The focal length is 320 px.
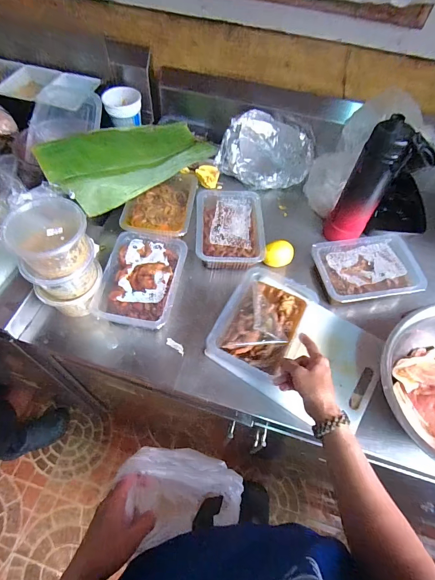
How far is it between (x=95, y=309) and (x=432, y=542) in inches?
55.99

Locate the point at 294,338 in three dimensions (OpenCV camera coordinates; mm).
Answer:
(130, 84, 545)

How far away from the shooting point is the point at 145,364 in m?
0.55

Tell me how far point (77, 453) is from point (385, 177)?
4.169 feet

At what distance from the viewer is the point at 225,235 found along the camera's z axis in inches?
26.21

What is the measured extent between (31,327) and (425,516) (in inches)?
57.01

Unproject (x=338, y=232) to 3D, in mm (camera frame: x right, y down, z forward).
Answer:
(252, -117, 687)

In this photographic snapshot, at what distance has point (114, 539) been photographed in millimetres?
316

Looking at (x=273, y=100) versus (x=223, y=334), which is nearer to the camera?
(x=223, y=334)

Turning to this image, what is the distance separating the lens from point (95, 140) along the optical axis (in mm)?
694

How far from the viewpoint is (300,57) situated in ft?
2.37

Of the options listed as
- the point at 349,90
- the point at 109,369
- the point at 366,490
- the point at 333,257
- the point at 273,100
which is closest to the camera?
the point at 366,490

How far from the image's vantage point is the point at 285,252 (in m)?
0.65

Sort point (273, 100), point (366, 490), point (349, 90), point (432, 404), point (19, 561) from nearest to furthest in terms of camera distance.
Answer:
point (366, 490) → point (432, 404) → point (349, 90) → point (273, 100) → point (19, 561)

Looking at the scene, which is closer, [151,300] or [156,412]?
[151,300]

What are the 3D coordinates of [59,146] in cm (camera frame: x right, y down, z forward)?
(-31.4, -28.0, 64.7)

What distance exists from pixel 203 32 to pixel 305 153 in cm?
33.8

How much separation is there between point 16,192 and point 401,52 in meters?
0.79

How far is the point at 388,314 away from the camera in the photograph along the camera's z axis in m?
0.66

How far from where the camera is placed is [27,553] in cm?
98.8

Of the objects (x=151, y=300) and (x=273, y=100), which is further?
(x=273, y=100)

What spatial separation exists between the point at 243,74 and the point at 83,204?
0.47m

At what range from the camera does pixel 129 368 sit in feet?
1.84
